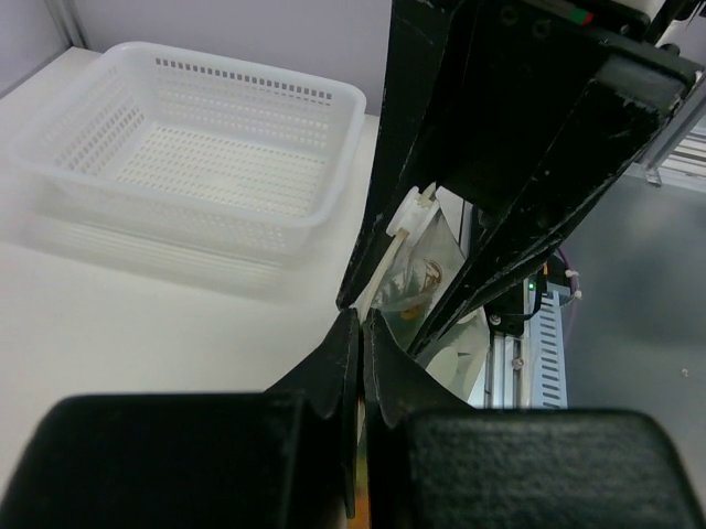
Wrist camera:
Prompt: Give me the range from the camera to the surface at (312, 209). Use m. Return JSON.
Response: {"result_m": 0.569}

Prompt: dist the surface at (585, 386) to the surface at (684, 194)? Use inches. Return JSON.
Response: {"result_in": 16.8}

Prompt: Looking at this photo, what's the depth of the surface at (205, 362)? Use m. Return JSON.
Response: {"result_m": 0.431}

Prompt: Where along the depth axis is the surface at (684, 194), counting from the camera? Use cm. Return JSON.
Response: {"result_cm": 67.8}

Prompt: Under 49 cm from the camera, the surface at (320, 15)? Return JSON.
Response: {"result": false}

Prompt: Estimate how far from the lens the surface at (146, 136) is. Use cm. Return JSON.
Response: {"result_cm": 61.9}

